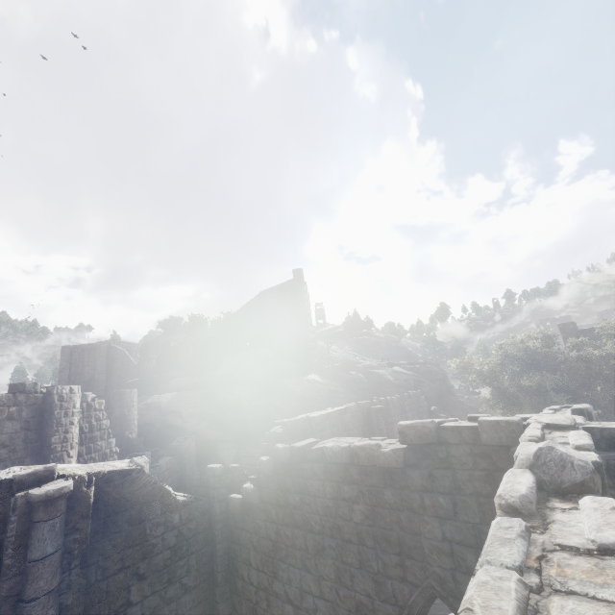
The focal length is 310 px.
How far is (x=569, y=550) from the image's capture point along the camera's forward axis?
68.4 inches

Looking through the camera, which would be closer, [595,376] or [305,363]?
[595,376]

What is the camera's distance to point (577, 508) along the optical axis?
85.8 inches

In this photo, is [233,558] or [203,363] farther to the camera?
[203,363]

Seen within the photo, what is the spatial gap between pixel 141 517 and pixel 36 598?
2.39 m

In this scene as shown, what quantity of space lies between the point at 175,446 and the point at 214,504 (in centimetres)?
1409

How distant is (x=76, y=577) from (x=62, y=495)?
6.06ft

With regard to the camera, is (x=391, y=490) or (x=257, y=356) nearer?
(x=391, y=490)

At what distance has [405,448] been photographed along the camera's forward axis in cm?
623

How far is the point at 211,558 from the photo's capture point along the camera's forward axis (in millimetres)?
9234

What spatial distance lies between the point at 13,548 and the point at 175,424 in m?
20.4

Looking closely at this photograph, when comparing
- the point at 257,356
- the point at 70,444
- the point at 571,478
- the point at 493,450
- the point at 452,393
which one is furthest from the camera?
the point at 452,393

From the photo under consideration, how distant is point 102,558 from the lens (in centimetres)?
733

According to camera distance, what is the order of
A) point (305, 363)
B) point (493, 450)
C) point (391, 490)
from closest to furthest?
point (493, 450), point (391, 490), point (305, 363)

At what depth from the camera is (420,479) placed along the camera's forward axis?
19.6 feet

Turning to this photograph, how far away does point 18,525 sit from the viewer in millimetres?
6227

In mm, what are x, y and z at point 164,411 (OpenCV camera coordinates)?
(-12203, 8916, 26297)

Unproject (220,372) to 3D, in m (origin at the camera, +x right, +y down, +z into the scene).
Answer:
(-8.27, 6.17, 29.23)

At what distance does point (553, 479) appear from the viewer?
8.11 ft

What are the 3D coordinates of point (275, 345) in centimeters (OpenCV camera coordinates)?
(-382, 451, 3650)

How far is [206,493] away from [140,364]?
31.5 meters

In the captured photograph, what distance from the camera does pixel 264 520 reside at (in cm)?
855

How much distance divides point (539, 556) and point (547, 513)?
60 centimetres
